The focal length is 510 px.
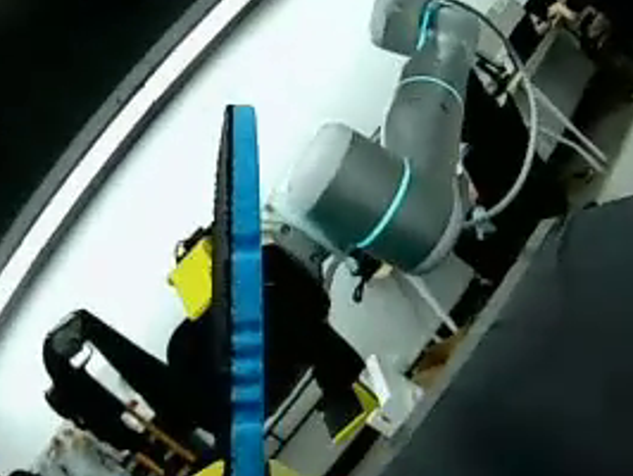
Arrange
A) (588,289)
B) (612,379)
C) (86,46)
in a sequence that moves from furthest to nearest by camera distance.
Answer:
(86,46)
(588,289)
(612,379)

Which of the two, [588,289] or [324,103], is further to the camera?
[324,103]

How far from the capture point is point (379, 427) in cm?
226.1

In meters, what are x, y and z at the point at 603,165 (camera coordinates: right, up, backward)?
(1.755, 0.460, -2.689)

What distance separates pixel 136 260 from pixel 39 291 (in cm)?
74.7

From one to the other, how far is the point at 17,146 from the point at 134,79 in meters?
0.867

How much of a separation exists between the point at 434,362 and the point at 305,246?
254.5cm

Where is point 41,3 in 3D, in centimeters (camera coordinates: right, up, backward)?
(-159.1, 145.0, -245.5)

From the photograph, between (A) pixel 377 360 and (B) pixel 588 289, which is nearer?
(B) pixel 588 289

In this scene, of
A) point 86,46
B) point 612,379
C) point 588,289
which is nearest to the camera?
point 612,379

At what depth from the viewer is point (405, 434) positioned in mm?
888

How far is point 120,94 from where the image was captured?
2.818 metres

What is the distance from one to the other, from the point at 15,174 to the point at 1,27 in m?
0.955

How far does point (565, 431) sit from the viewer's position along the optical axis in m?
0.492

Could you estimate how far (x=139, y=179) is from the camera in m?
3.097

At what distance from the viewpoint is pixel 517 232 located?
2305 mm

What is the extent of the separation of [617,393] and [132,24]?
128.01 inches

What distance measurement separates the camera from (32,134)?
2.769 meters

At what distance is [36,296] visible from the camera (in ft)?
9.820

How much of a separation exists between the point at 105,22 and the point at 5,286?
1826 mm

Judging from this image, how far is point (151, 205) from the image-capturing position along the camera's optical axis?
10.116 feet

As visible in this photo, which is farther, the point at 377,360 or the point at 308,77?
the point at 308,77

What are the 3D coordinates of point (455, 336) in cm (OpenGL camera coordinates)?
(78.5, -53.8, -269.9)
